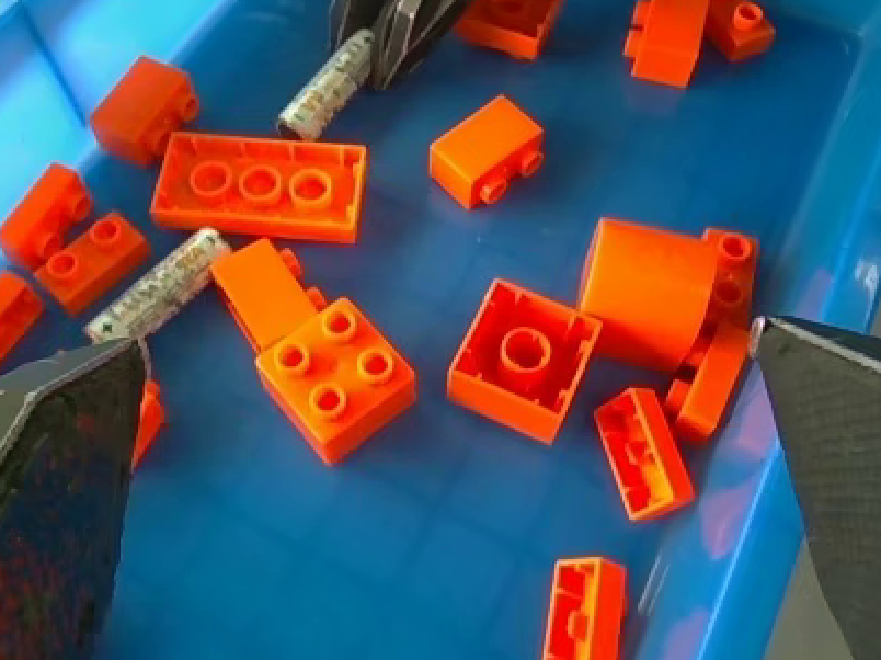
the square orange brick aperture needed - 3.1 cm
